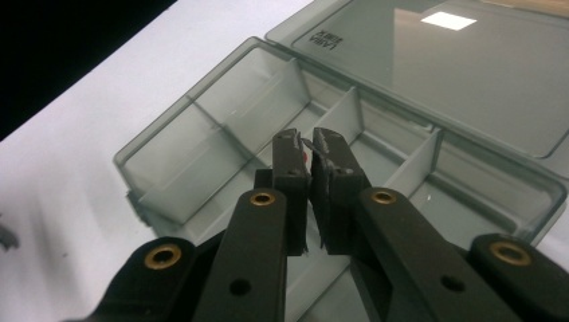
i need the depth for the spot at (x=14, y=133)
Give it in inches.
13.3 inches from the camera.
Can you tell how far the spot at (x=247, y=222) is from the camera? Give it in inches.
That's 2.6 inches.
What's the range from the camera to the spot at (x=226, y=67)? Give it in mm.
Depth: 208 millimeters.
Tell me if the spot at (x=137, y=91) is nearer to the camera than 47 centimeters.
Yes.
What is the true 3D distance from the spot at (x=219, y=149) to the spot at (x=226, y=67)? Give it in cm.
Straight line: 6.5 centimeters.
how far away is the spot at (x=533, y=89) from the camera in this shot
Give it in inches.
Roughly 6.5 inches.
